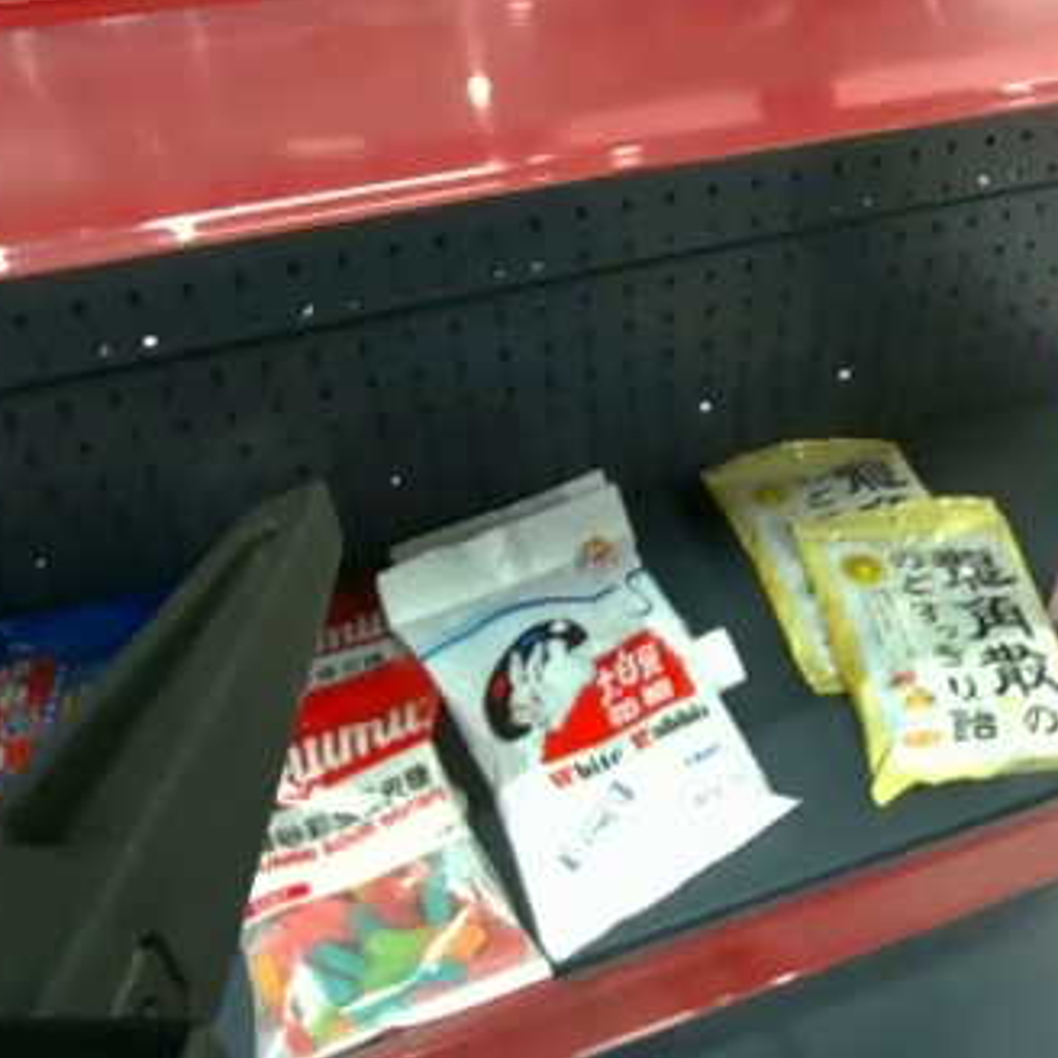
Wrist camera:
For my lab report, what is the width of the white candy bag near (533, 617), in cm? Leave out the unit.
12.3
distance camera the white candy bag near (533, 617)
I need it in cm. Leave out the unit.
55.2
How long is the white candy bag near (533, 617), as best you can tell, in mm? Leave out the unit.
213
